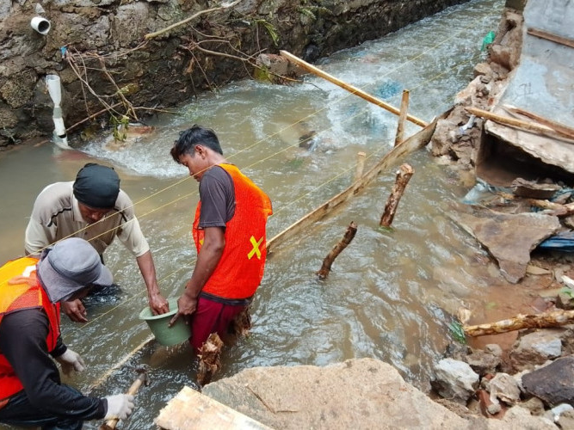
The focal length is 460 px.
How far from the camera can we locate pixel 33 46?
711 cm

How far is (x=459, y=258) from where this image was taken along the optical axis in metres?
5.69

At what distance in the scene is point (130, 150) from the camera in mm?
7639

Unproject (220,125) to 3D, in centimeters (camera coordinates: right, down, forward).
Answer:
(-122, -164, 853)

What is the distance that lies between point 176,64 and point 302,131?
2.77m

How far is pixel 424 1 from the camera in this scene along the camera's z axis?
14991 millimetres

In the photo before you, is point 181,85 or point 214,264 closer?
point 214,264

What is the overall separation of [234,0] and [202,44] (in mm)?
1240

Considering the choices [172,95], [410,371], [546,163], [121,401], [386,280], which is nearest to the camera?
[121,401]

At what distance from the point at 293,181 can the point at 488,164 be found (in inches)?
128

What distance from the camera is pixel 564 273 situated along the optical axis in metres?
5.42

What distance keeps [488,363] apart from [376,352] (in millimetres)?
969

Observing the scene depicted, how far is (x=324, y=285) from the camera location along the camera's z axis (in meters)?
5.16

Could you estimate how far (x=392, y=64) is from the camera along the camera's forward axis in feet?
39.0

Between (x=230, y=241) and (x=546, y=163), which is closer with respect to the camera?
(x=230, y=241)

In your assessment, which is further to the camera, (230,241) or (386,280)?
(386,280)

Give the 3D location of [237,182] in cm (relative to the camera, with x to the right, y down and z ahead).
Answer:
(-33, -22, 313)

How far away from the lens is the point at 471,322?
4.74 metres

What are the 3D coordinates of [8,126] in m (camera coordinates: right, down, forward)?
(-4.26, -1.35, 7.06)

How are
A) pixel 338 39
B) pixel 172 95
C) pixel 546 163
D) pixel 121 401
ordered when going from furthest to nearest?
1. pixel 338 39
2. pixel 172 95
3. pixel 546 163
4. pixel 121 401

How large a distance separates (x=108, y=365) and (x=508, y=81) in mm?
7107

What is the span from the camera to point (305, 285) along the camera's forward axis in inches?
203

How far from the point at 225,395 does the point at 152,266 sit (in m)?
1.66
